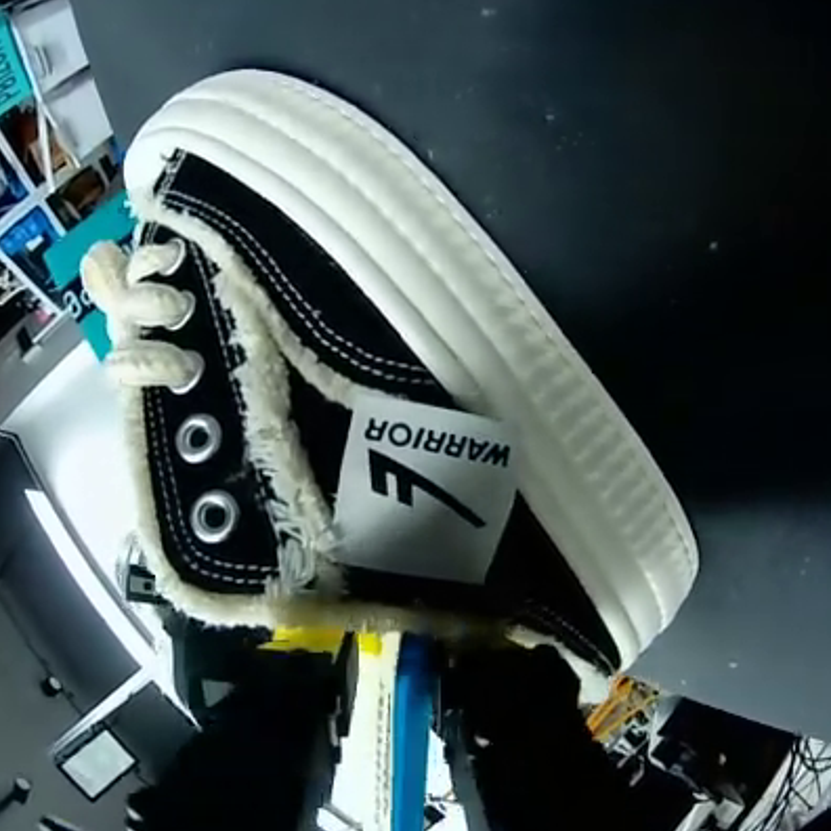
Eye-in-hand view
How wide should I open the fingers to get around the small white label? In centimeters, please.
Answer: ~3.6 centimeters
what is distance of the small white label to the camera
In centimeters, please.
Answer: ~8.9 centimeters
Give me the depth of the shoe. In centimeters, please.
Answer: ~9.3 centimeters
